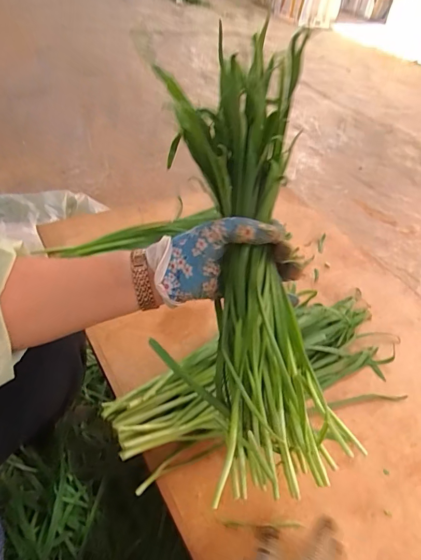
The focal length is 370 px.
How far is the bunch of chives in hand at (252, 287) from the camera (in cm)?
33.3
